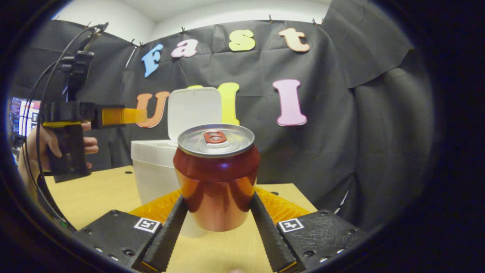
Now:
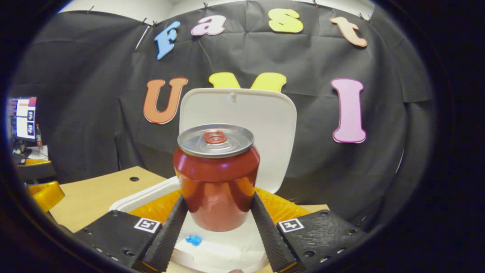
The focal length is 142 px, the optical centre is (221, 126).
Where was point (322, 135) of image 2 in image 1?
[269, 122]
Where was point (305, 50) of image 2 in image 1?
[255, 62]
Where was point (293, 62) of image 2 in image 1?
[245, 73]
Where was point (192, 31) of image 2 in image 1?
[172, 54]
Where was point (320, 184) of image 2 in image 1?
[278, 160]
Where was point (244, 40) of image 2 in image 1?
[210, 59]
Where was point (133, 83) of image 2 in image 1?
[125, 96]
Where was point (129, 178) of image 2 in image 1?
[124, 172]
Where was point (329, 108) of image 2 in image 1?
[272, 102]
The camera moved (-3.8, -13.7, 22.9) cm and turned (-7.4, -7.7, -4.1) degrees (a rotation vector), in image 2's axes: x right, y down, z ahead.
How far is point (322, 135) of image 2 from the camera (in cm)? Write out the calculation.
In image 1: (269, 122)
Lens distortion: too large to triangulate
Depth by eye ≈ 46.1 cm
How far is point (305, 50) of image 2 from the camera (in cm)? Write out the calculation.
In image 1: (255, 62)
Lens distortion: too large to triangulate
Depth by eye ≈ 49.7 cm
